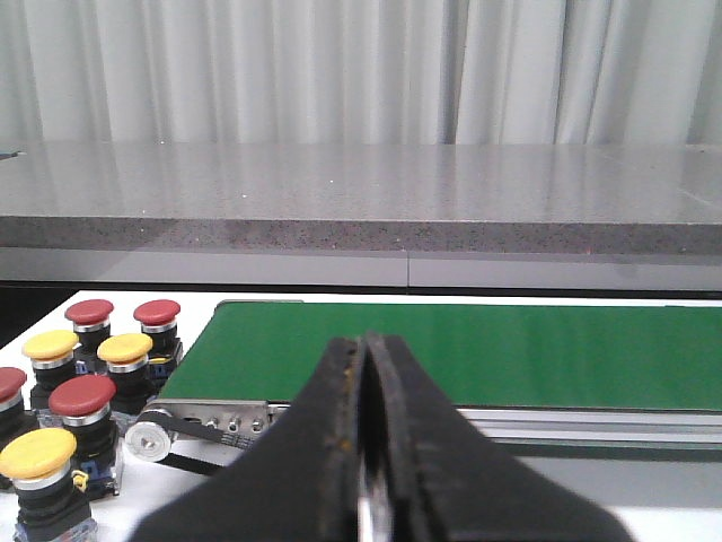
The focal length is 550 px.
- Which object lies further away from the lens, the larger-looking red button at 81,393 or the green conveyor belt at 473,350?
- the green conveyor belt
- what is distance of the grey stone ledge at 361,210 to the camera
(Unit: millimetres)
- 688 millimetres
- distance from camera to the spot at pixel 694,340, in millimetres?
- 419 millimetres
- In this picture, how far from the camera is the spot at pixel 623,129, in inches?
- 49.6 inches
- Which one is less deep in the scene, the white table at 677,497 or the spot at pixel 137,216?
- the white table at 677,497
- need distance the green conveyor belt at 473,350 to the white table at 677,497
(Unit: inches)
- 6.2 inches
